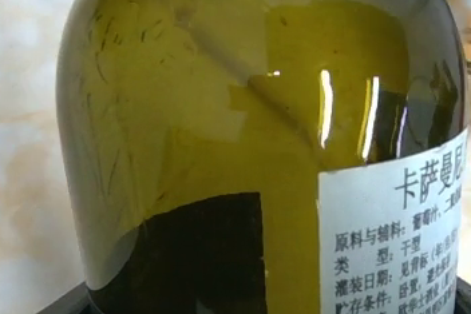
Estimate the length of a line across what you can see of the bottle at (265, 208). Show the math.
Real size ≈ 6.3 cm
Opposite edges: (74, 208), (459, 208)
Size in pixels = 459 - 74 = 385 px
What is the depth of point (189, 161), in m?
0.081
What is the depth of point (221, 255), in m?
0.083
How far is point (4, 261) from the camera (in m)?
0.204
